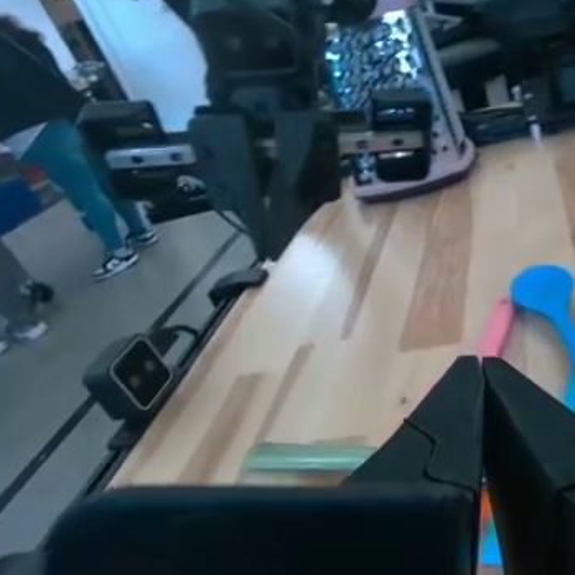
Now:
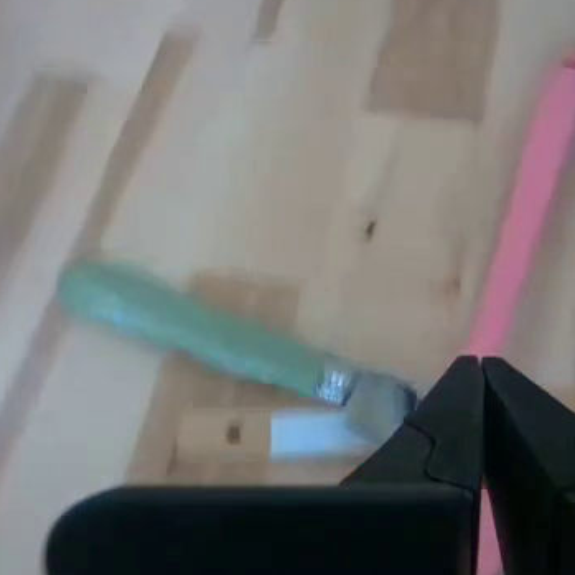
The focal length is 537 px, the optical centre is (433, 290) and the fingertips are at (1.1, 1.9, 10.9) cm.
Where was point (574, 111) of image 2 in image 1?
[505, 320]
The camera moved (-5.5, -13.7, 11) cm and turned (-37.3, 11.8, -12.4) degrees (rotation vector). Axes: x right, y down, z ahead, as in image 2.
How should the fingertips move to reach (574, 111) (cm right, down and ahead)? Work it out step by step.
Same point in image 1: (505, 320)
Lens distortion: small
Without the rotation = (505, 320) rotated by (37.3, -11.8, 12.4) degrees = (428, -65)
Shift in y = -65 - 111 = -176 px
Pixels from centre = -65 - 290 = -355 px
Depth = (focal length * move down - pixels from centre * move ahead) / shift = (537 * (-13.7) - (-355) * 11) / (-176) = (-7356.9 - (-3905)) / (-176) = -3451.9 / (-176) = 19.6 cm
Right of the camera = (x - centre x) * depth / focal length = (574 - 433) * 19.6 / 537 = 5.1 cm
Down from the camera = (y - centre y) * depth / focal length = (111 - 290) * 19.6 / 537 = -6.5 cm
Offset = (right, down, depth) - fingertips = (5.1, -6.5, 19.6) - (1.1, 1.9, 10.9) = (4.0, -8.4, 8.7) cm
Between the fingers? no
